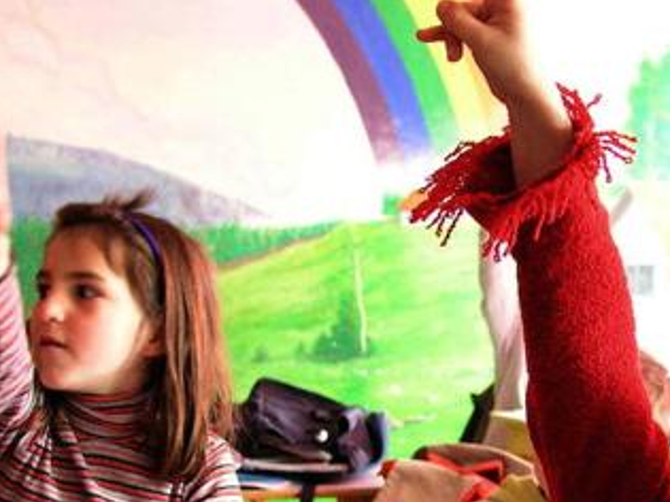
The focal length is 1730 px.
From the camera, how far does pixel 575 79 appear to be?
717 cm

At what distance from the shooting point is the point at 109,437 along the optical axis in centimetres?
205

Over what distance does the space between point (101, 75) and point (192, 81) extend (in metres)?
0.36

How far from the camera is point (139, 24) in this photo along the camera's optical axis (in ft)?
21.7

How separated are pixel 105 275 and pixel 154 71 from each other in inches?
182

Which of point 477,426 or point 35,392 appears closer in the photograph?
point 35,392

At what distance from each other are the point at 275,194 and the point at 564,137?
5.61 m

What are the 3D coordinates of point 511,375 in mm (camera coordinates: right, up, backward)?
(571, -403, -5566)

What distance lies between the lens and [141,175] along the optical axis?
21.6ft

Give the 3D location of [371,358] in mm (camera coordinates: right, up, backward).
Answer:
(143, -424, -6810)

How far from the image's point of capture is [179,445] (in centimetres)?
200

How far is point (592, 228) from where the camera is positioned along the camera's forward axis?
1.19 m

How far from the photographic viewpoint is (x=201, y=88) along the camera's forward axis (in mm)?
6707

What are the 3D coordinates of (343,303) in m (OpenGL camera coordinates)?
(0.03, -0.20, -6.78)

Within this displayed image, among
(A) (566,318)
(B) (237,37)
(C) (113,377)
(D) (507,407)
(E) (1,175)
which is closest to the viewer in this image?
(A) (566,318)

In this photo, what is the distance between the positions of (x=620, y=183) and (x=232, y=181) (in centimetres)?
169

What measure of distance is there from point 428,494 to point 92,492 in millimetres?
2235

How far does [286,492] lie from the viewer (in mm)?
4548

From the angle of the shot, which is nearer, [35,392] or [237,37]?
[35,392]

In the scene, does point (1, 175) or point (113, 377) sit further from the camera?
point (113, 377)

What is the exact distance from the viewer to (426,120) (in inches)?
270

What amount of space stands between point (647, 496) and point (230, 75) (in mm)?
5600

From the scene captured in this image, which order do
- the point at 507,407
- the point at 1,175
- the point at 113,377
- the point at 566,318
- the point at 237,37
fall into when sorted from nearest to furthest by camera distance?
the point at 566,318
the point at 1,175
the point at 113,377
the point at 507,407
the point at 237,37
